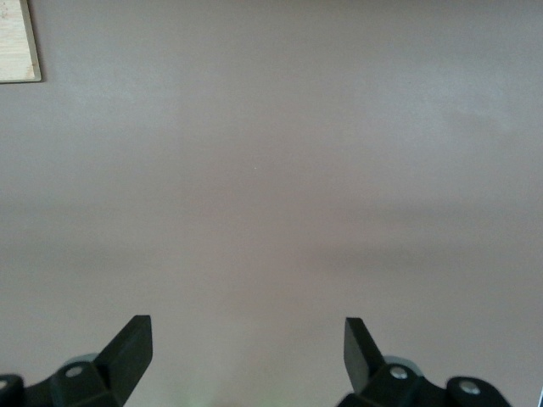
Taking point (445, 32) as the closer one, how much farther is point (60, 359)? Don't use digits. Four inches
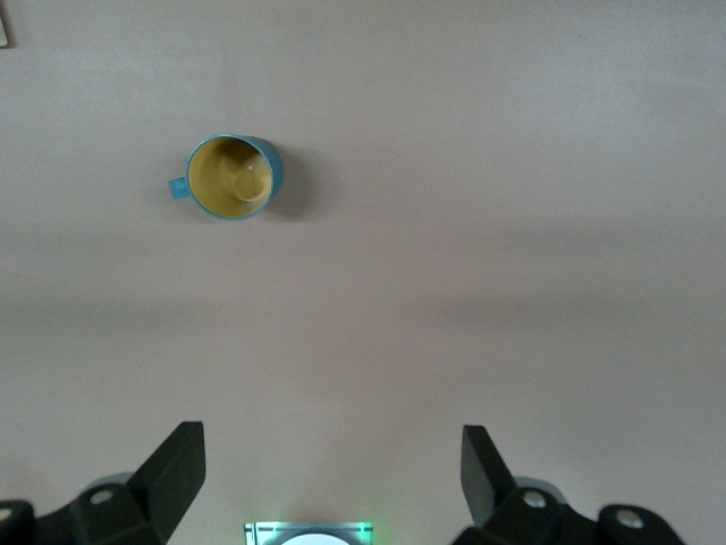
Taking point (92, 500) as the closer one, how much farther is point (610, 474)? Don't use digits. Twenty-one inches
